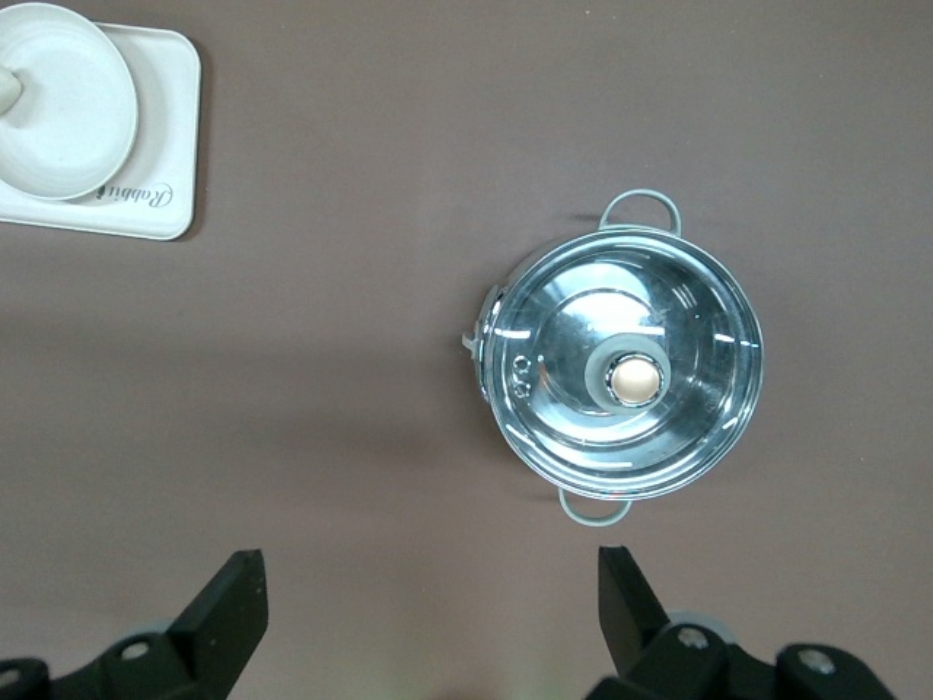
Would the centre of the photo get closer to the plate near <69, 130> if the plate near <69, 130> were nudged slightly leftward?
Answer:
No.
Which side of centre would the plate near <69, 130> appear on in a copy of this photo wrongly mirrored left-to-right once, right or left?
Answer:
Right.
